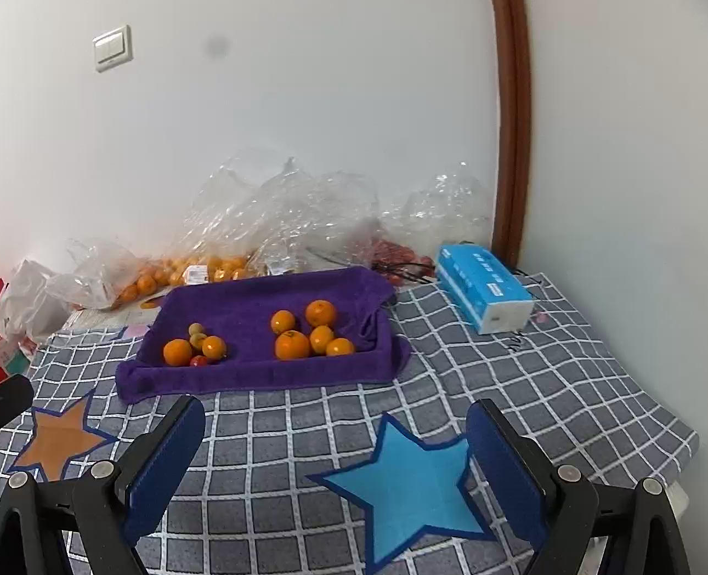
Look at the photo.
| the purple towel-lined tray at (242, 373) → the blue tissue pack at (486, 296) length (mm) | 318 |
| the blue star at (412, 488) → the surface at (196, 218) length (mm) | 547 |
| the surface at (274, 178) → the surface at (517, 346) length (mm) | 502 |
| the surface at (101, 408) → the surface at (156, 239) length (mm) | 412 |
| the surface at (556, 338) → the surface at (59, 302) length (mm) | 982 |
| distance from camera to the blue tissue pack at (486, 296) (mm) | 419 |
